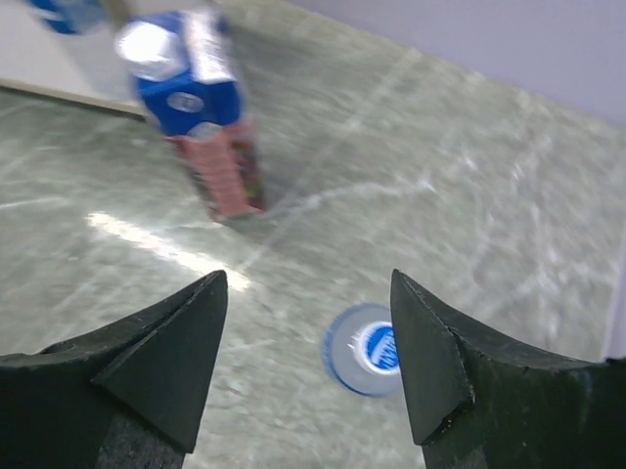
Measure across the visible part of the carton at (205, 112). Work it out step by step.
Actual size ~ 6.3 cm
Edge pixels: (156, 125), (244, 102)
Apparent size = sqrt((244 - 156)**2 + (125 - 102)**2) = 91 px
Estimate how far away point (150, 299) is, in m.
0.424
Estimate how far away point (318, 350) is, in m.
0.415
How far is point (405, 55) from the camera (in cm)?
53.8
